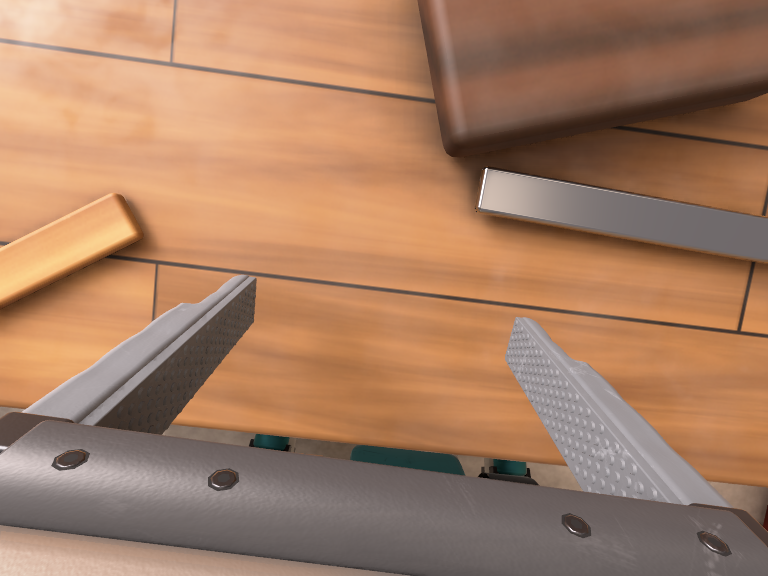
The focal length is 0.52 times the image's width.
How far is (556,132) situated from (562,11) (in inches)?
2.15

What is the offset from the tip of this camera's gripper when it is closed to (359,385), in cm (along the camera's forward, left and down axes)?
(4.3, 1.5, 4.3)

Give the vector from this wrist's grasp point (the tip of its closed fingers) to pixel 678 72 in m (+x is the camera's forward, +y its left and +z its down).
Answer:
(-0.005, -0.144, -0.121)

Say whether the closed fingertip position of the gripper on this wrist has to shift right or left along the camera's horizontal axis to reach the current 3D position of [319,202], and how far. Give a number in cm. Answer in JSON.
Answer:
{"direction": "left", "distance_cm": 3.7}

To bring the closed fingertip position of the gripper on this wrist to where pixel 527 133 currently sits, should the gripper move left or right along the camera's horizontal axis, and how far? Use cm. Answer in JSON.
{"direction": "right", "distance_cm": 7.2}

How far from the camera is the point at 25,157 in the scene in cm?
23.1

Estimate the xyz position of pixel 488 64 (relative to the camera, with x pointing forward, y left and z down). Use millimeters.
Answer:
(199, -50, -108)

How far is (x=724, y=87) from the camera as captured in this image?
0.672 ft

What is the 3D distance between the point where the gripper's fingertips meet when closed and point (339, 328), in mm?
48

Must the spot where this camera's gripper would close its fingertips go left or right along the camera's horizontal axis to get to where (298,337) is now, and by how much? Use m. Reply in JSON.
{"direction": "left", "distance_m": 0.051}

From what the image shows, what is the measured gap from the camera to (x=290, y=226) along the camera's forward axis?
0.785ft

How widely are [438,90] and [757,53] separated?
0.511 ft

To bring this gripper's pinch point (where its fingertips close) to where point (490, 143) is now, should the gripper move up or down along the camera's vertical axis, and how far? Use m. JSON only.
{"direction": "up", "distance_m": 0.089}

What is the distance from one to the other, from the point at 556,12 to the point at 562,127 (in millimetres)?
53

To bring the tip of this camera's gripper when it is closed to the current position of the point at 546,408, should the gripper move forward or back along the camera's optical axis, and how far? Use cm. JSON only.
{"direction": "back", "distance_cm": 4.8}

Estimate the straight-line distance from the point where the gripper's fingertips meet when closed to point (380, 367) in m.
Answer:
0.053

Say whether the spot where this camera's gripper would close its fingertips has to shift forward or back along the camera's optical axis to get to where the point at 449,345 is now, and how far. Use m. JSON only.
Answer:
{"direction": "forward", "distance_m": 0.042}

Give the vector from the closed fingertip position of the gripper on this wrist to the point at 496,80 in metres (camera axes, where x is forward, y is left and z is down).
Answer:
(-0.007, -0.054, -0.116)

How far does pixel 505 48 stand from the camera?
19.9 cm

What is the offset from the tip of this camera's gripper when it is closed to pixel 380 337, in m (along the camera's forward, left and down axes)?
(0.040, 0.002, 0.014)
